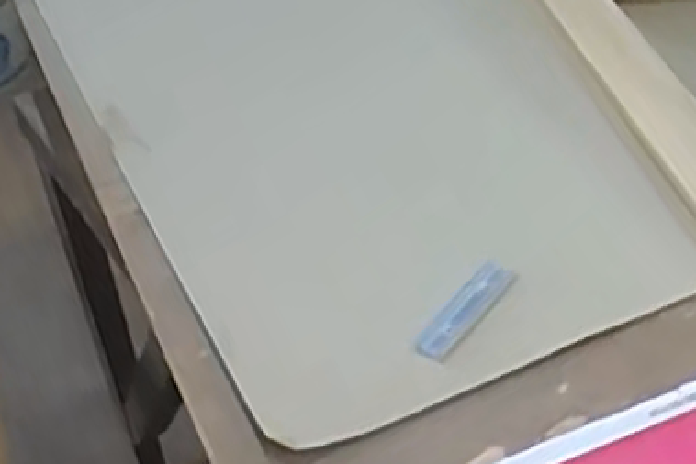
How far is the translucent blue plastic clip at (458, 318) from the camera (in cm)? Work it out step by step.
Edges: (503, 267), (423, 355)
Real size ≈ 6.6 cm
Apparent size = √((503 − 423)² + (355 − 267)²) = 119 px
Focal length ≈ 1050 px
Depth = focal length × real size / apparent size = 1050 × 6.6 / 119 = 58.2 cm
